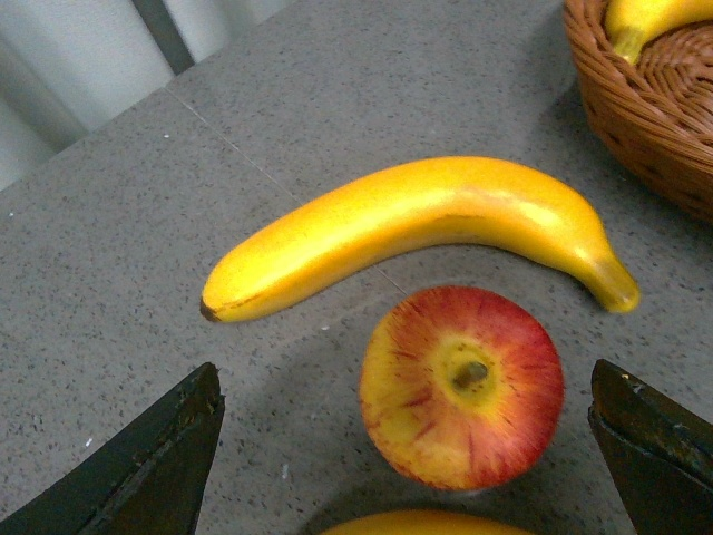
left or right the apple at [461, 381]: Right
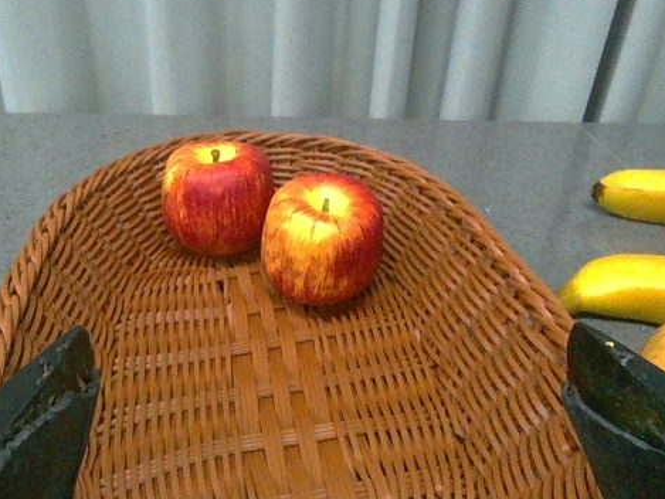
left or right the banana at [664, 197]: Right
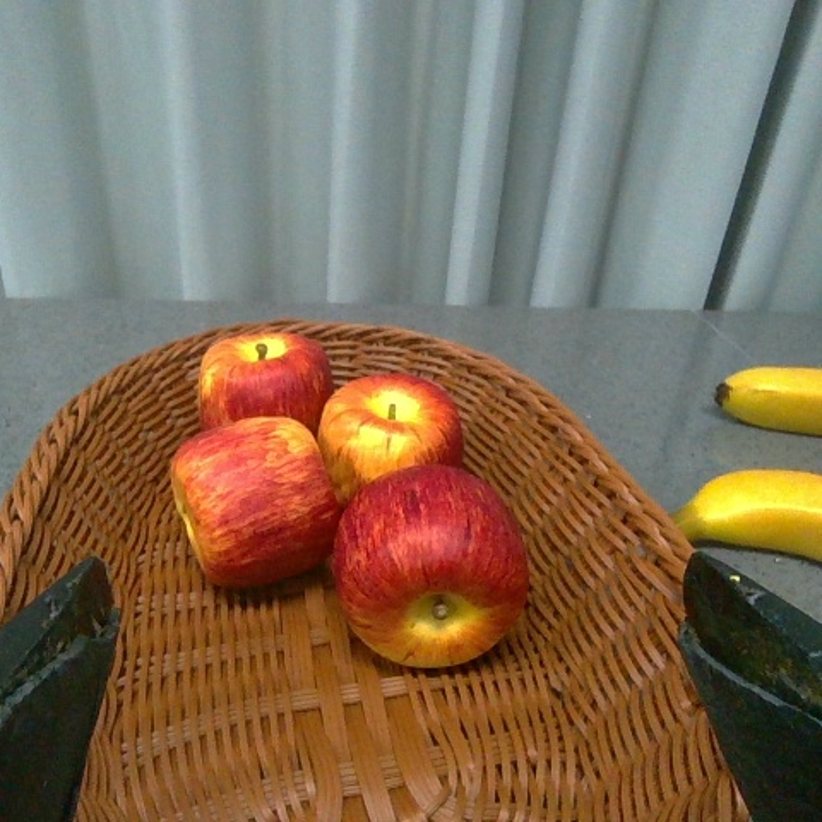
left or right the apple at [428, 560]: Right
